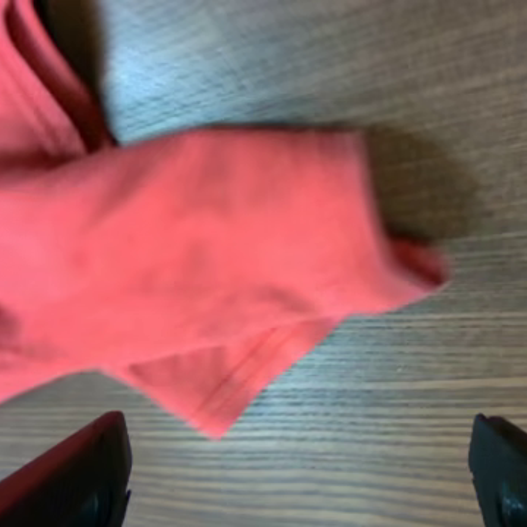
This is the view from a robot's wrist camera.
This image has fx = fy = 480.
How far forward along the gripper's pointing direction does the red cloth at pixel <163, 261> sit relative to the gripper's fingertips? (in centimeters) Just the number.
7.6

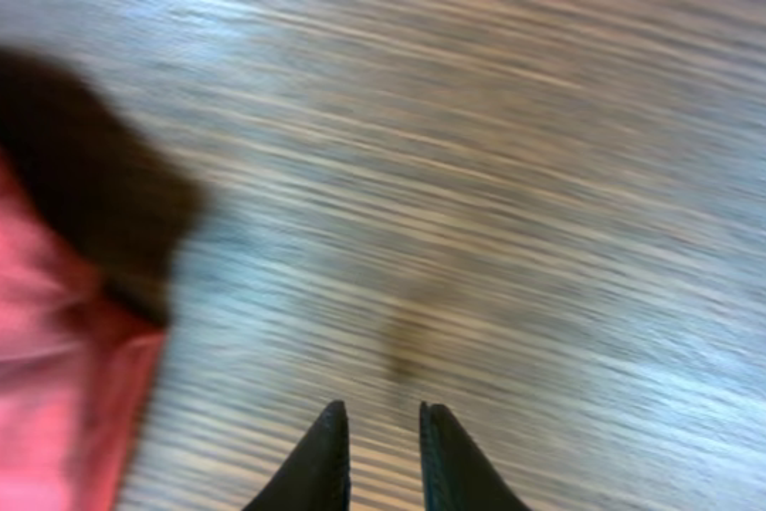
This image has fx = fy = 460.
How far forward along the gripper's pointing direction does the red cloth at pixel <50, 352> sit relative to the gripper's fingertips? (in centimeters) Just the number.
0.7

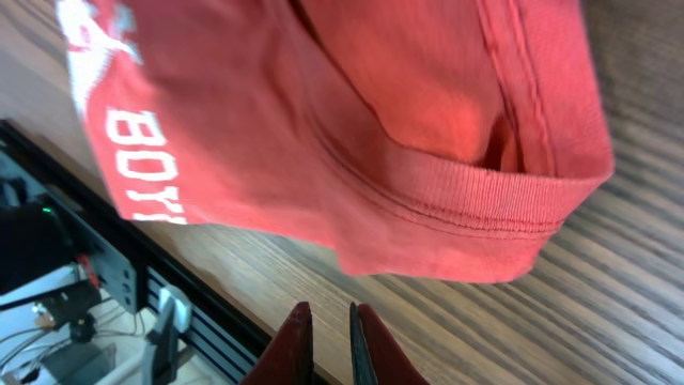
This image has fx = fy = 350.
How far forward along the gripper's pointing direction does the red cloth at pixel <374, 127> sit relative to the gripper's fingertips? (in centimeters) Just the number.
3.9

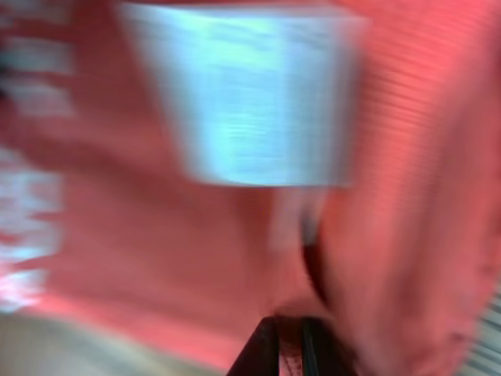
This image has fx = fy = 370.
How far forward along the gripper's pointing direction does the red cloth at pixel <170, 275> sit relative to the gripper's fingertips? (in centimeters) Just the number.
4.0

